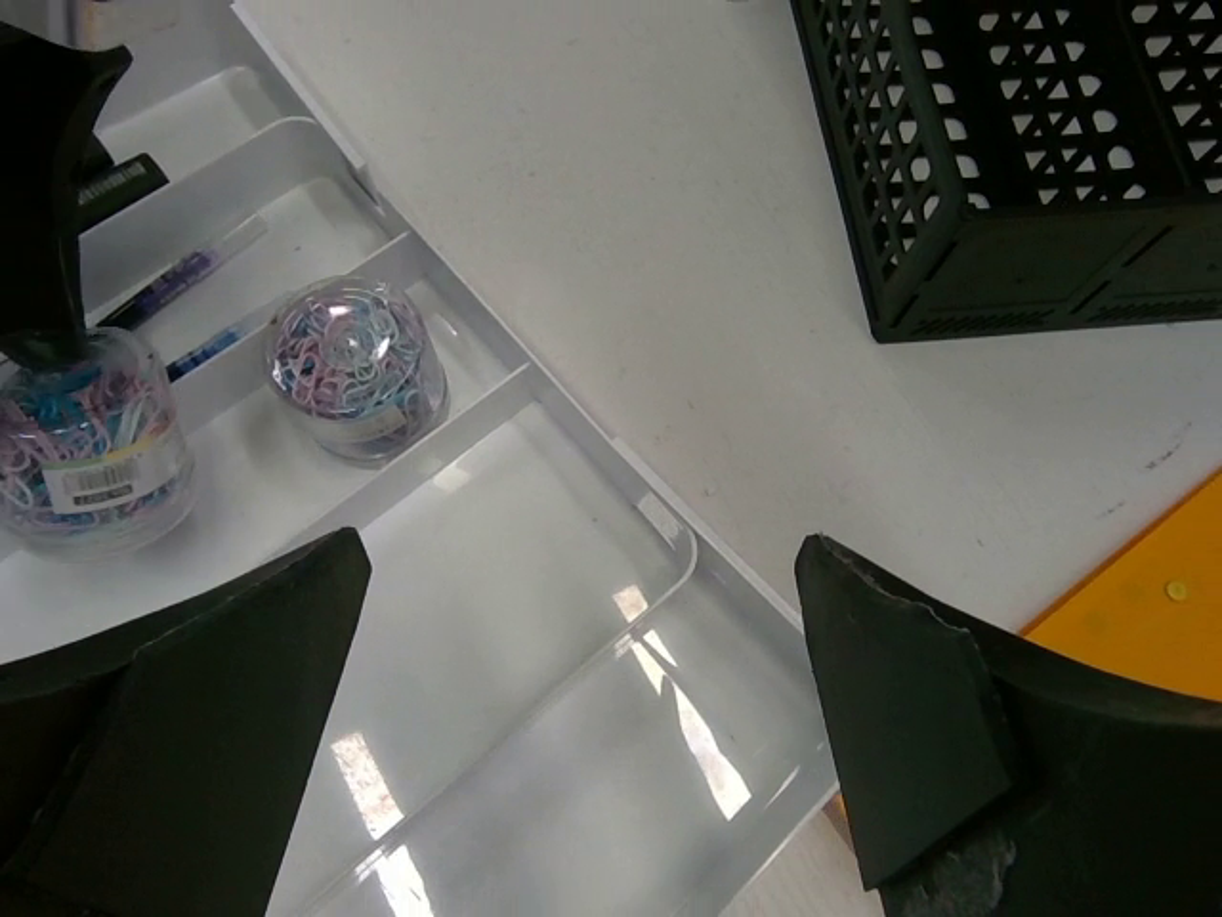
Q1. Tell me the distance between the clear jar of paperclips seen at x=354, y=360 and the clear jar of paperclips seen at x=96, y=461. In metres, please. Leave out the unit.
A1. 0.085

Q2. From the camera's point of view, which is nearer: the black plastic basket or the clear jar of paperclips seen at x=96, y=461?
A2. clear jar of paperclips

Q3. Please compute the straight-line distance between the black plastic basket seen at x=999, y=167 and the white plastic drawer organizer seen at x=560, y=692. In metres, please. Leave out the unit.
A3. 0.324

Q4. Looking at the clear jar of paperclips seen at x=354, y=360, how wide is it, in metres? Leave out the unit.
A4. 0.054

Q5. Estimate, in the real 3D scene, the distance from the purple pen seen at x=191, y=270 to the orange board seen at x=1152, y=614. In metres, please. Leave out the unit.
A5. 0.424

